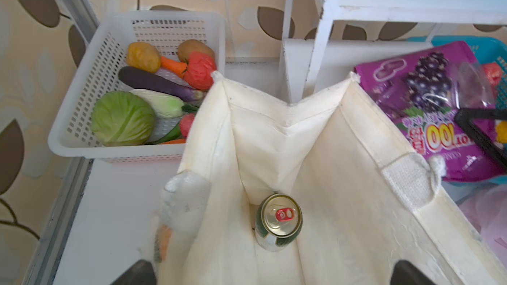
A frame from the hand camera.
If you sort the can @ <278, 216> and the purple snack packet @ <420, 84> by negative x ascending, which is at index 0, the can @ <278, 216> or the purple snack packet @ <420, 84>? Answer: the purple snack packet
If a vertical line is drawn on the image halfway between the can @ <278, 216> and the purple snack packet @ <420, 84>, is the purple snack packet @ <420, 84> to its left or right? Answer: right
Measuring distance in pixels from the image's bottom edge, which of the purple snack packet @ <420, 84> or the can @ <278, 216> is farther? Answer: the purple snack packet
